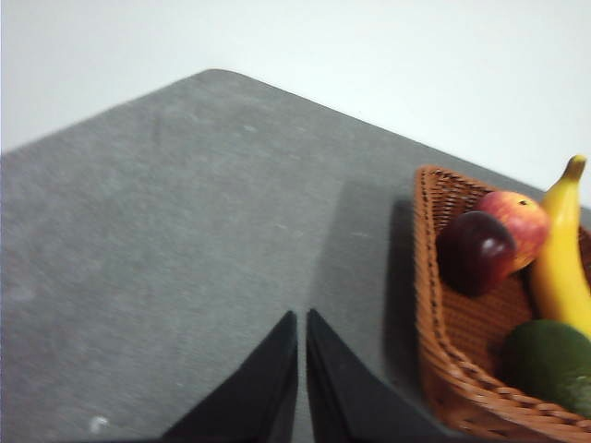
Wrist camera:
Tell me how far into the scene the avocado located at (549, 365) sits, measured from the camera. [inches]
9.7
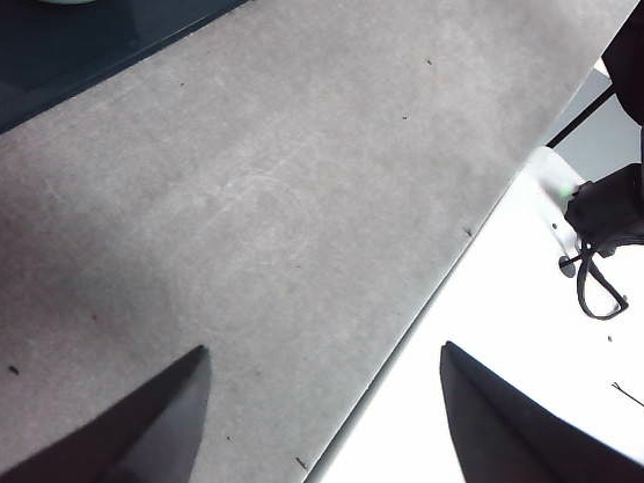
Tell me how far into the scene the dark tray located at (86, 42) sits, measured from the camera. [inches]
12.9
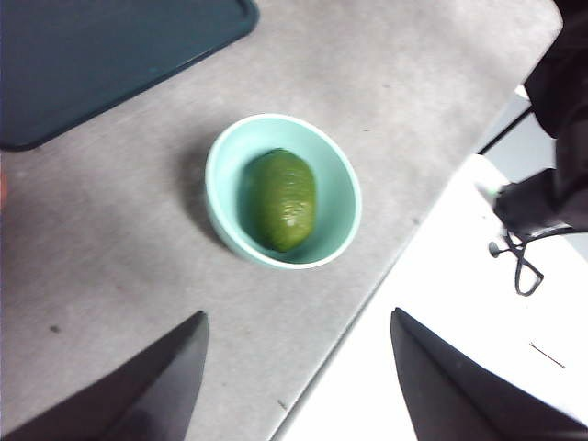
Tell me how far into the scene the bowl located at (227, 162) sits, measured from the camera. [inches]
13.2
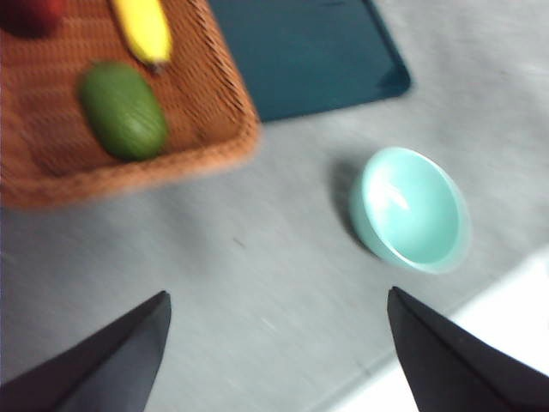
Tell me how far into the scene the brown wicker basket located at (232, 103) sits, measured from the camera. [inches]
12.9
